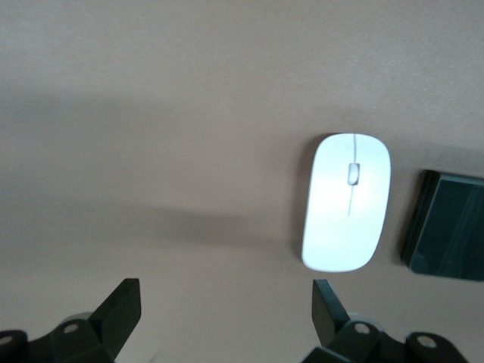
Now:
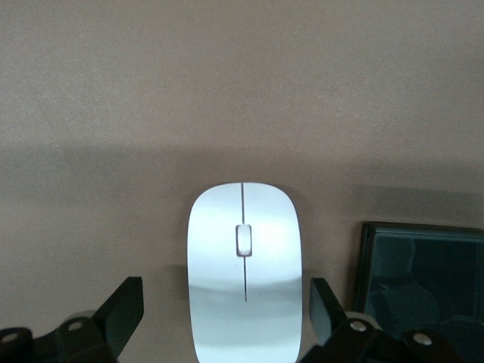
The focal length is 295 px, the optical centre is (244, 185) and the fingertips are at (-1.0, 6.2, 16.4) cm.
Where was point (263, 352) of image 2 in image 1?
[350, 253]
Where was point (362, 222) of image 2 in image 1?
[426, 170]
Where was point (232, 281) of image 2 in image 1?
[341, 200]
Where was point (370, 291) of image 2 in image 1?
[424, 227]
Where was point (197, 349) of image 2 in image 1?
[304, 254]
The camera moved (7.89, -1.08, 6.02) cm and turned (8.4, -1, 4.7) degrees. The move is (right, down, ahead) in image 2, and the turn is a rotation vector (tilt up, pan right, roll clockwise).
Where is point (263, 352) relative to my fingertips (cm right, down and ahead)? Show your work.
Same point in image 1: (350, 253)
Lens distortion: small
Corrected for the turn = (350, 253) rotated by (-8.4, 1, -4.7) degrees = (368, 291)
Shift in x = 368 - 263 = 105 px
Pixels from centre = 368 - 244 = 124 px
Depth = (focal length · move right - pixels from centre · move ahead) / shift = (295 · 7.89 - 124 · 6.02) / 105 = (2327.55 - 746.48) / 105 = 1581.07 / 105 = 15.1 cm
Right of the camera = (x - centre x) · depth / focal length = (263 - 244) · 15.1 / 295 = 1.0 cm
Down from the camera = (y - centre y) · depth / focal length = (352 - 185) · 15.1 / 295 = 8.5 cm
Offset = (right, down, depth) - fingertips = (1.0, 8.5, 15.1) - (-1.0, 6.2, 16.4) = (2.0, 2.3, -1.3) cm
Would closing now pinch that exact spot? no
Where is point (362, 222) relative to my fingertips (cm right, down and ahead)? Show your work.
Same point in image 1: (426, 170)
Lens distortion: small
Corrected for the turn = (426, 170) rotated by (-8.4, 1, -4.7) degrees = (433, 198)
Shift in x = 433 - 362 = 71 px
Pixels from centre = 433 - 244 = 189 px
Depth = (focal length · move right - pixels from centre · move ahead) / shift = (295 · 7.89 - 189 · 6.02) / 71 = (2327.55 - 1137.78) / 71 = 1189.77 / 71 = 16.8 cm
Right of the camera = (x - centre x) · depth / focal length = (362 - 244) · 16.8 / 295 = 6.7 cm
Down from the camera = (y - centre y) · depth / focal length = (222 - 185) · 16.8 / 295 = 2.1 cm
Offset = (right, down, depth) - fingertips = (6.7, 2.1, 16.8) - (-1.0, 6.2, 16.4) = (7.7, -4.1, 0.4) cm
Would closing now pinch that exact spot? no
